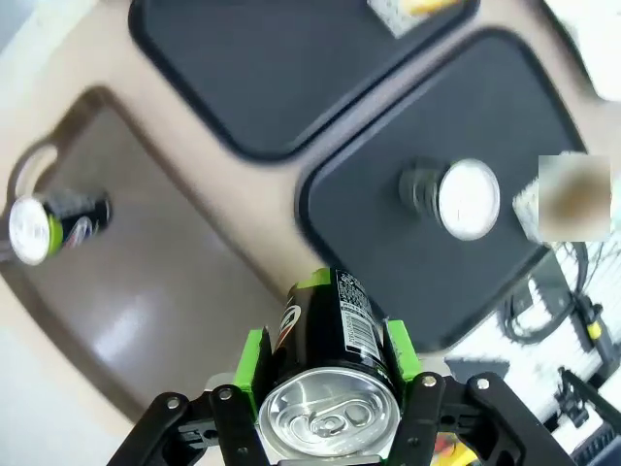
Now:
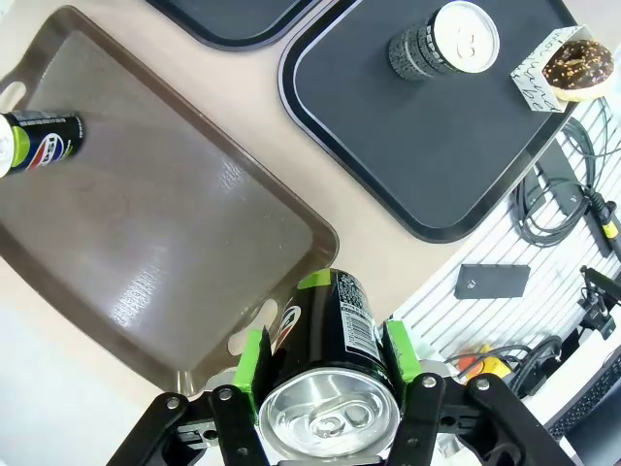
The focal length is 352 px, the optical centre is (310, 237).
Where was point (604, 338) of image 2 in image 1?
[577, 426]
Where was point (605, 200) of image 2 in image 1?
[593, 303]
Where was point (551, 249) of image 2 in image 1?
[533, 345]
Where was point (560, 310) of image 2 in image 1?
[536, 400]
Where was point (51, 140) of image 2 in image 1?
[82, 223]
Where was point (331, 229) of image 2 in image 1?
hidden
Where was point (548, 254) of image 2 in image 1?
[529, 351]
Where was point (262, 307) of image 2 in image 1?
hidden
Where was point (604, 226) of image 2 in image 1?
[589, 326]
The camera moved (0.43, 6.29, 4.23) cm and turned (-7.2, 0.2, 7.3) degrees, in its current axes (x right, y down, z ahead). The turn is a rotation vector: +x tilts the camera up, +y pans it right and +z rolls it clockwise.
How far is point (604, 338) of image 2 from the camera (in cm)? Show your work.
Same point in image 1: (577, 426)
Lens distortion: too large to triangulate
Depth ≈ 58.2 cm
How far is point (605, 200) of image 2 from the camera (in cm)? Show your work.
Same point in image 1: (593, 303)
Lens distortion: too large to triangulate
Depth ≈ 53.6 cm
